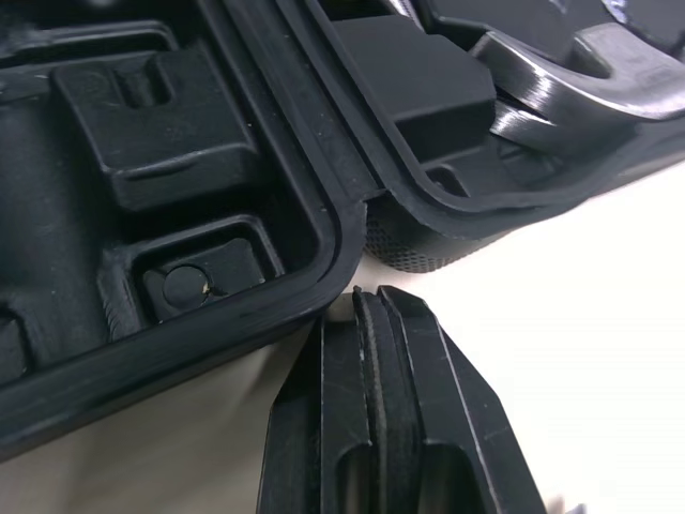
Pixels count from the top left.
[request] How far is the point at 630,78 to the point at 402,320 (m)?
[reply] Around 0.109 m
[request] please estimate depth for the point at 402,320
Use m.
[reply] Around 0.075 m
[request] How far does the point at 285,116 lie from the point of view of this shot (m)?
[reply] Around 0.085 m
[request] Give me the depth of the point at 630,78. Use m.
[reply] Around 0.123 m
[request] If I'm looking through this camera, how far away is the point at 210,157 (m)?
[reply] Around 0.083 m
